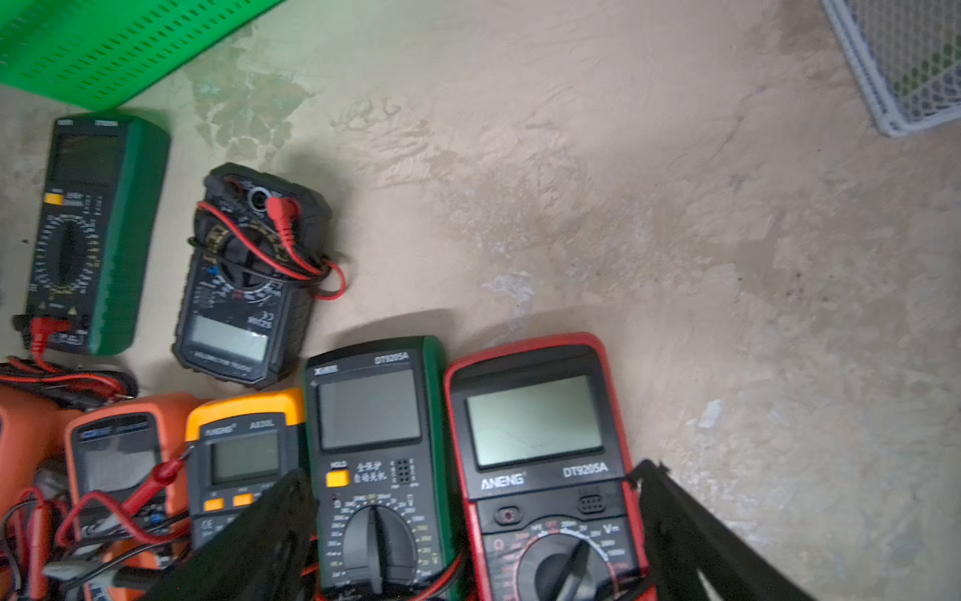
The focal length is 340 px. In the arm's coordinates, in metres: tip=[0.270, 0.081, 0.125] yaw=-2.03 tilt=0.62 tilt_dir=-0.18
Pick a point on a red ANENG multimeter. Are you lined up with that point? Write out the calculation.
Red ANENG multimeter: at (555, 529)
Where the gripper would land if lowered straight down: (508, 425)
Gap right in the picture ≈ 0.024 m
Gap up in the picture ≈ -0.046 m
Picture right, in the arm's axes = (cos(yaw), sin(yaw)) = (cos(-2.03), sin(-2.03)) = (-0.443, -0.896)
Picture up, in the arm's axes = (-sin(yaw), cos(yaw)) = (0.896, -0.443)
Move = gap right * picture right + gap up * picture up = 0.024 * (-0.443, -0.896) + (-0.046) * (0.896, -0.443) = (-0.052, -0.001) m
Target = tip + move = (0.270, 0.081) + (-0.052, -0.001) = (0.218, 0.080) m
Distance to move = sqrt((-0.052)^2 + (-0.001)^2) = 0.052 m
Lined up (within 0.02 m)? 0.052 >= 0.02, so no
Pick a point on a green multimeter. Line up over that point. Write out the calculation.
Green multimeter: at (378, 434)
Where the gripper would land if lowered straight down: (508, 425)
Gap right in the picture ≈ -0.072 m
Gap up in the picture ≈ -0.009 m
Picture right, in the arm's axes = (cos(yaw), sin(yaw)) = (cos(-2.03), sin(-2.03)) = (-0.443, -0.896)
Picture up, in the arm's axes = (-sin(yaw), cos(yaw)) = (0.896, -0.443)
Move = gap right * picture right + gap up * picture up = -0.072 * (-0.443, -0.896) + (-0.009) * (0.896, -0.443) = (0.024, 0.068) m
Target = tip + move = (0.270, 0.081) + (0.024, 0.068) = (0.294, 0.149) m
Distance to move = sqrt(0.024^2 + 0.068^2) = 0.072 m
Lined up already (within 0.02 m)? 0.072 >= 0.02, so no
